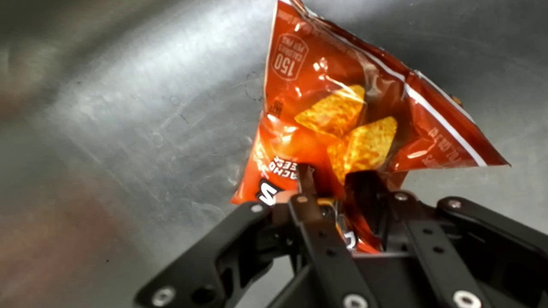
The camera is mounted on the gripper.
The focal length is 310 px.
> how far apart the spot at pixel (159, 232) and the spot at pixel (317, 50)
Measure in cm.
approx. 19.1 cm
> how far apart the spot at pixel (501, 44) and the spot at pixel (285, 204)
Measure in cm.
approx. 14.5 cm
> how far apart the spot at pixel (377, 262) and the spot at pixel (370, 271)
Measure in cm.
approx. 0.4 cm
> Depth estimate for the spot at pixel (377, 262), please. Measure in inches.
approx. 3.6 in
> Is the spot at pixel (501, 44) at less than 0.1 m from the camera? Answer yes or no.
no
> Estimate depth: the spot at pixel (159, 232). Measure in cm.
approx. 25.0 cm
